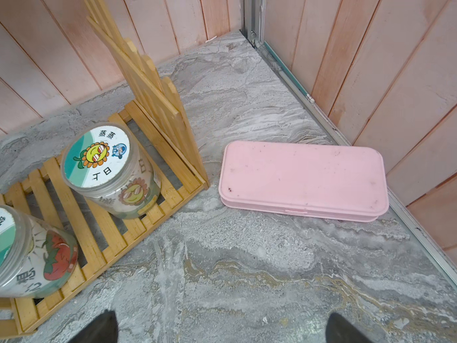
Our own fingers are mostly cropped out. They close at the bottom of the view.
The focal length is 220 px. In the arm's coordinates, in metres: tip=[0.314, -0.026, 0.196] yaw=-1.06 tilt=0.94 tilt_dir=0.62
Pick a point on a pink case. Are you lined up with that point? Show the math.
Pink case: pixel (302, 179)
Spot straight below the gripper: (246, 320)
Offset right in the image ≈ 0.079 m
Offset up in the image ≈ 0.149 m
Image right, in the arm's axes = (cos(yaw), sin(yaw)) = (cos(-1.06), sin(-1.06)) = (0.489, -0.872)
Image up, in the arm's axes = (-sin(yaw), cos(yaw)) = (0.872, 0.489)
Move = offset right · image right + offset up · image up = 0.079 · (0.489, -0.872) + 0.149 · (0.872, 0.489) = (0.169, 0.004) m
Target = tip + move = (0.314, -0.026) + (0.169, 0.004) = (0.483, -0.022) m
Length of the move = √(0.169² + 0.004²) = 0.169 m
Lined up (within 0.02 m)? 0.169 ≥ 0.02, so no
